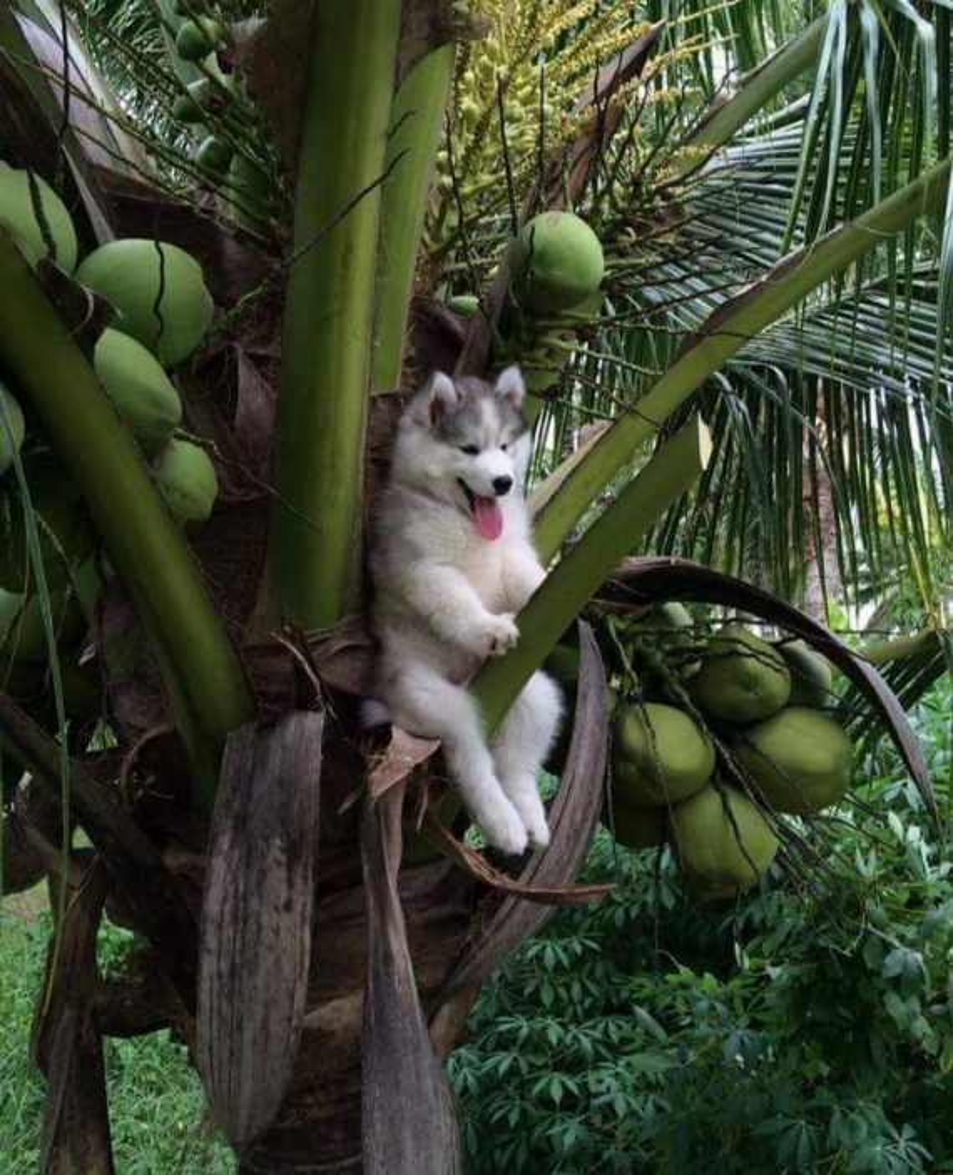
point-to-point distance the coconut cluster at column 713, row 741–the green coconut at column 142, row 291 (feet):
3
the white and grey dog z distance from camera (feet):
9
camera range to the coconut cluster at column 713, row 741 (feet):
9
